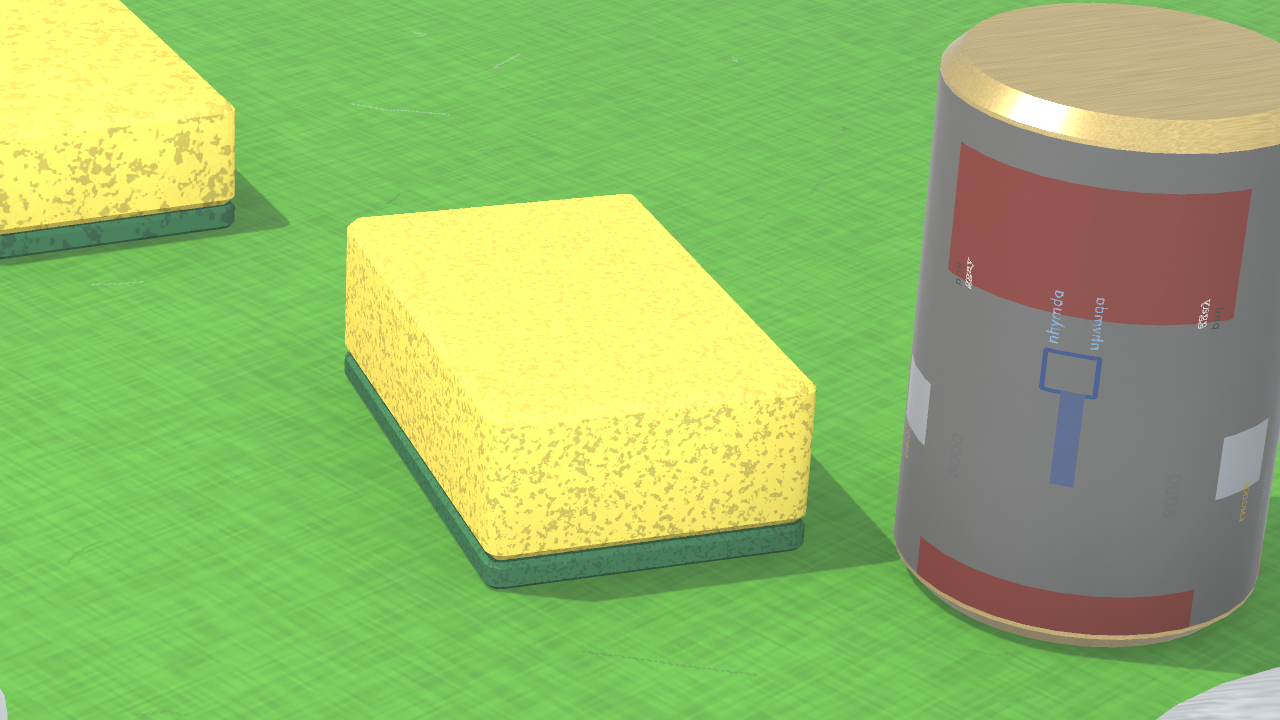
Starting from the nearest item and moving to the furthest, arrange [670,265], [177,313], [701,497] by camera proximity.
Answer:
[701,497], [670,265], [177,313]

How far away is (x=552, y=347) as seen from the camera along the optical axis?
655 mm

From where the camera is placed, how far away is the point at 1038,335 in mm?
605

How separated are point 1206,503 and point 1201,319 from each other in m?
0.040

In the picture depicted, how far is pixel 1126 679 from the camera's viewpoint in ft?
2.040

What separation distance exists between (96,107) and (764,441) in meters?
0.218

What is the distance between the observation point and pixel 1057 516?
618 millimetres

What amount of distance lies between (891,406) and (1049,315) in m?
0.128

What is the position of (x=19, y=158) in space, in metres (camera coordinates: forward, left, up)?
(0.765, 0.147, 0.048)

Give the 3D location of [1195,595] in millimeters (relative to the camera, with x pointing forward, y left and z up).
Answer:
(629, -108, -46)

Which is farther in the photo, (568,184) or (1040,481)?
(568,184)

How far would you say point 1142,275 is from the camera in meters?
0.595

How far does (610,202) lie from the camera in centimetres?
72.7

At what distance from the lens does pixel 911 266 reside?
2.629 feet

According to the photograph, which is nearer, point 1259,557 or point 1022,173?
point 1022,173

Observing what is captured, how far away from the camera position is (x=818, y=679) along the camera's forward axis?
615 mm

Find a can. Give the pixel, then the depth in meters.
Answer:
(1096,325), 0.600 meters

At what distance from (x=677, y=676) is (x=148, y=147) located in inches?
9.29
